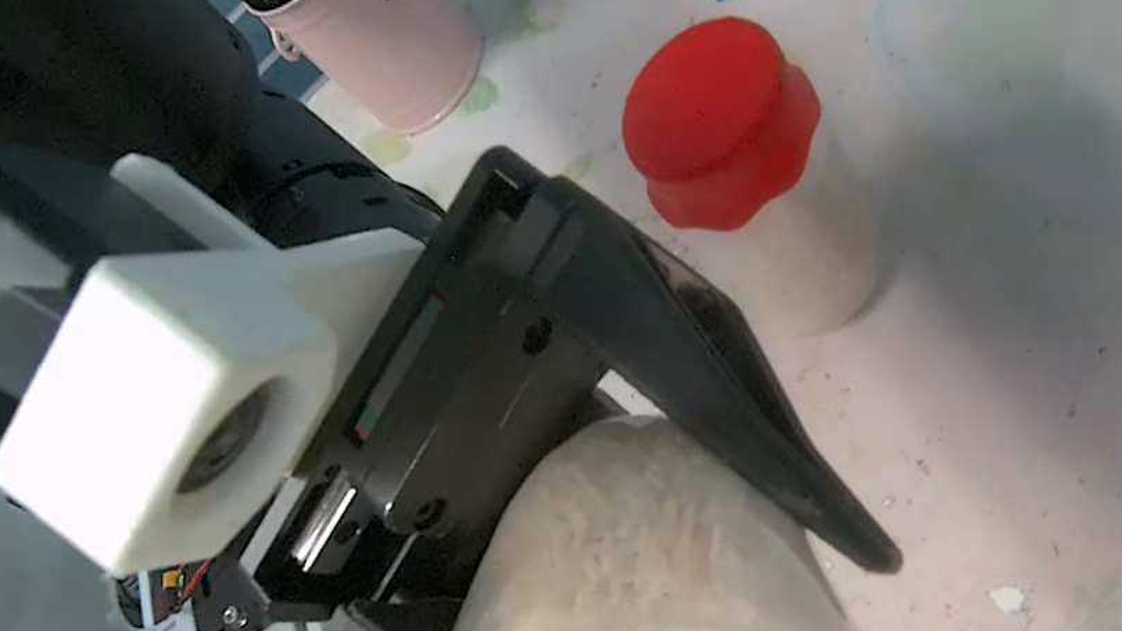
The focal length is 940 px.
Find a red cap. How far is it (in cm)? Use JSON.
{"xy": [726, 110], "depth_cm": 33.1}
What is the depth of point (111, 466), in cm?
11.0
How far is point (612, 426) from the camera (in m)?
0.173
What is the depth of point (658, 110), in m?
0.345
